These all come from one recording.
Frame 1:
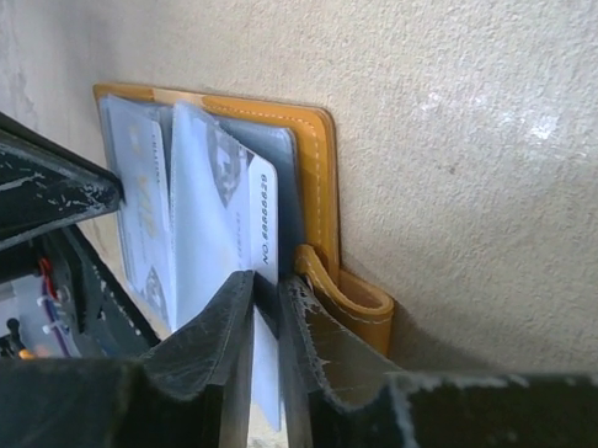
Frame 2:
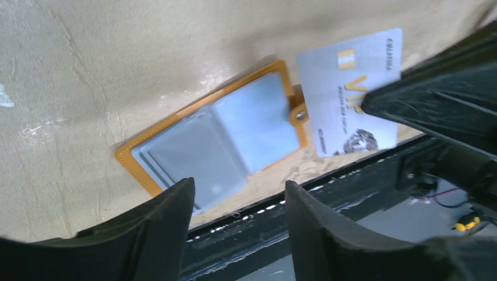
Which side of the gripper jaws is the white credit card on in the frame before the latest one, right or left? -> left
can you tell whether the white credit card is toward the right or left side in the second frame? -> right
